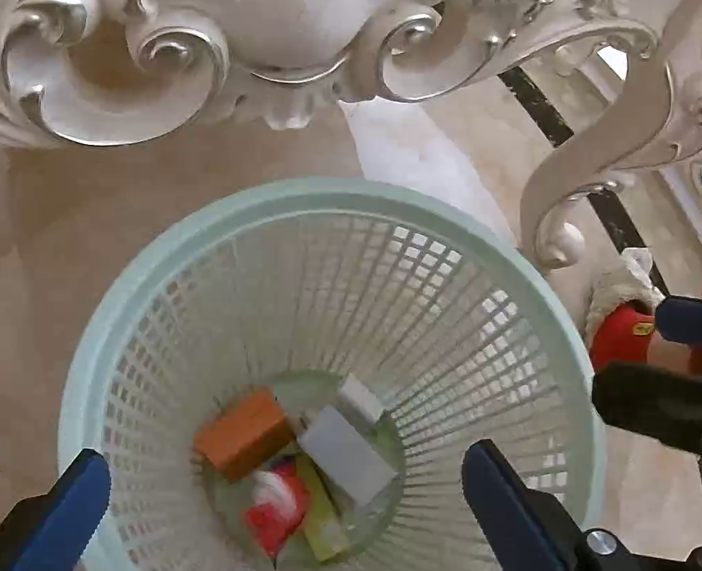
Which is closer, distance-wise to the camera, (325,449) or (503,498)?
(503,498)

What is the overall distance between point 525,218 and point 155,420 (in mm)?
431

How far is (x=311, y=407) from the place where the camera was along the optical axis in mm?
382

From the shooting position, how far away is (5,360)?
0.344 meters

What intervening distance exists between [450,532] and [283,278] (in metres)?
0.203

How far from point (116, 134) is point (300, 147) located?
0.417 meters

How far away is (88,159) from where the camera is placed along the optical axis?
0.473 metres

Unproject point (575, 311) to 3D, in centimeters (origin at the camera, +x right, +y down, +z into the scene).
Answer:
(29.1, 2.6, 52.3)

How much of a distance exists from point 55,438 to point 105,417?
25.2cm

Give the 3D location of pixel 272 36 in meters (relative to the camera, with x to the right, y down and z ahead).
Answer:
(-0.024, -0.087, 0.135)

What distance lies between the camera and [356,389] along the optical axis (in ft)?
1.235

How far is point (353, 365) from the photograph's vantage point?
369 mm

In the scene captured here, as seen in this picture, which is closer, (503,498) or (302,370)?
(503,498)

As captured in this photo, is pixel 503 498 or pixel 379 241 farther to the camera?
pixel 379 241

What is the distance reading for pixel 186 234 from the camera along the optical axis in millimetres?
191

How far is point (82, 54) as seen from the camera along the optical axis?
4.49 inches

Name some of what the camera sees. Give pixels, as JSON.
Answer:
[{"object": "pale green mesh trash basket", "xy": [560, 327]}]

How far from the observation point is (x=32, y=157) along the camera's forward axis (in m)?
0.460
